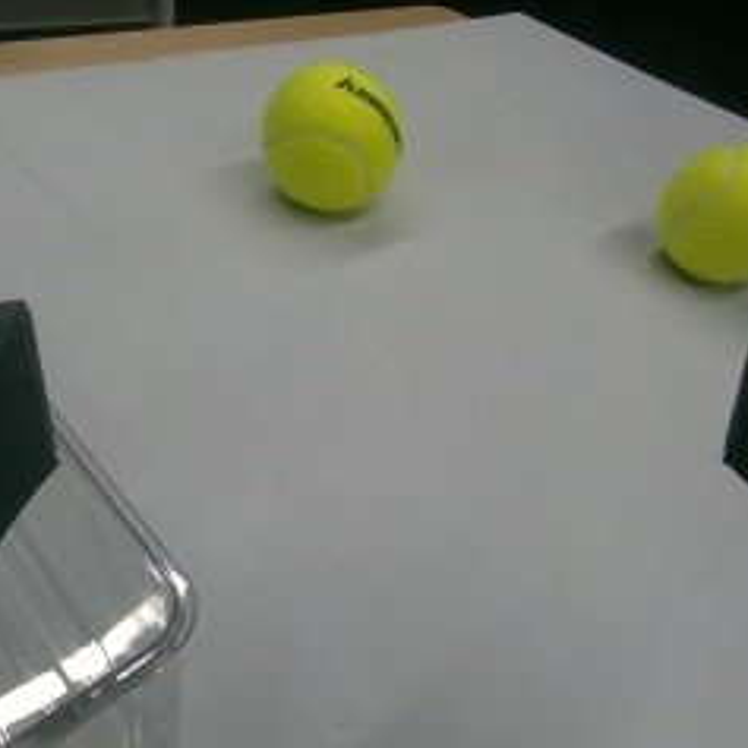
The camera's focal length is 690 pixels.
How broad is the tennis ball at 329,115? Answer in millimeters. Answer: About 61 millimeters across.
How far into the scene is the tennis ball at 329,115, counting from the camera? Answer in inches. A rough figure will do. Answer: That's 12 inches.
